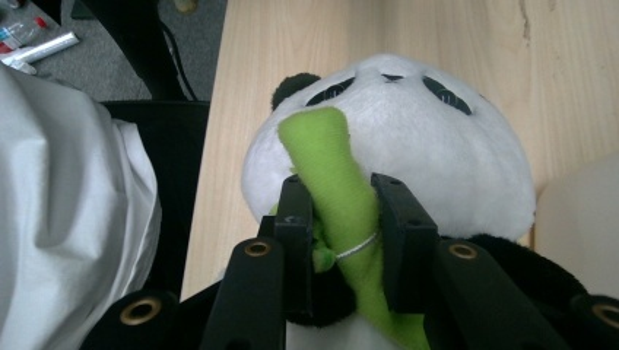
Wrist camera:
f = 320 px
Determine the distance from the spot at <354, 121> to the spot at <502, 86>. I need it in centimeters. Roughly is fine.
It's about 20 cm.

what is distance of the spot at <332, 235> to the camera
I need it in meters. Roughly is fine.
The spot at <332, 235> sits about 0.09 m away.

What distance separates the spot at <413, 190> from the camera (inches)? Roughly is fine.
About 5 in from the camera.

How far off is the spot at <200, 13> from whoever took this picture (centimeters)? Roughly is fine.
That's 113 cm.

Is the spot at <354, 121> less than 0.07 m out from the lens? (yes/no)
No.

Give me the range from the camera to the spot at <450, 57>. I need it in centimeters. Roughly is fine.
It's 27 cm away.

